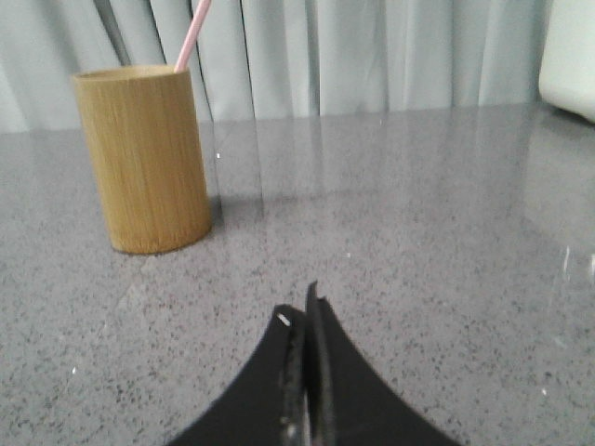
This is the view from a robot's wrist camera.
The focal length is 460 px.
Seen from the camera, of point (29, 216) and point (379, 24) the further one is point (379, 24).
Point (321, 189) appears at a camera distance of 45.1 centimeters.
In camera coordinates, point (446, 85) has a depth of 72.2 centimeters.
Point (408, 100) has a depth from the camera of 73.5 centimeters.
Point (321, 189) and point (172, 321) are 22.3 centimeters apart.
